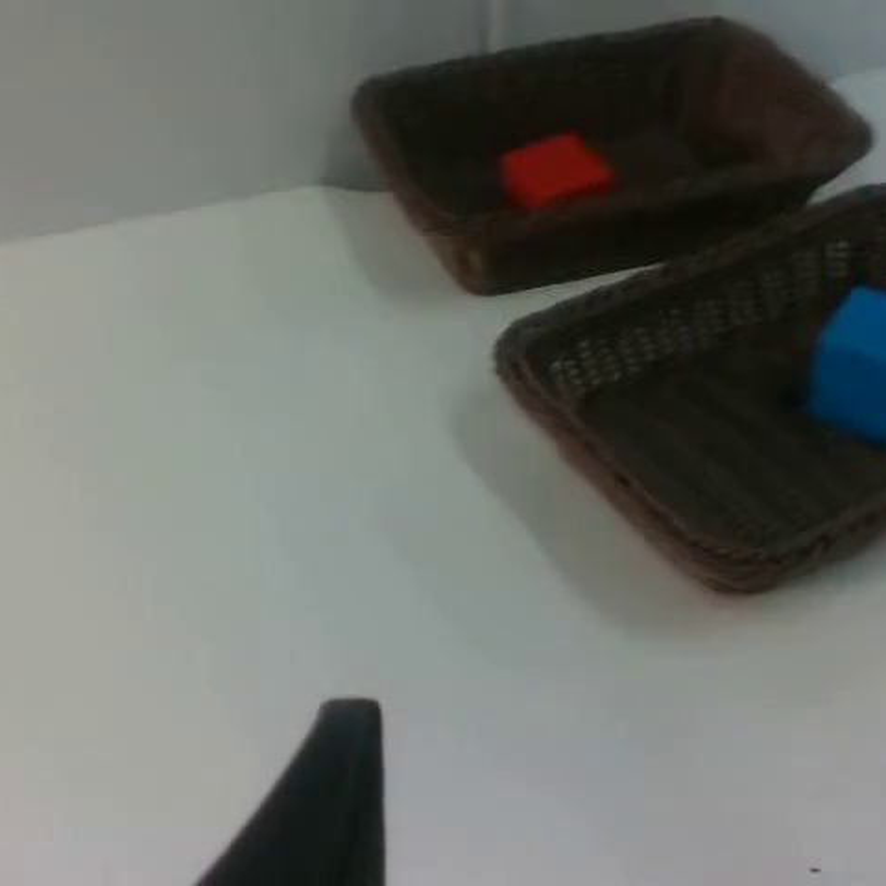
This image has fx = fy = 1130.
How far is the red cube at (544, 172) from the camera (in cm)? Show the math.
Real size ≈ 5.9 cm
Opposite edges: (503, 184), (599, 157)
Size in the image = √((599 − 503)² + (184 − 157)²) = 100 px
Distance = focal length × real size ÷ size in the image = 1130 × 5.9 ÷ 100 = 66.7 cm
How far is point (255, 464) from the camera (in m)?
0.59
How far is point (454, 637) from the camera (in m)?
0.51
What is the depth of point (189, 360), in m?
0.66
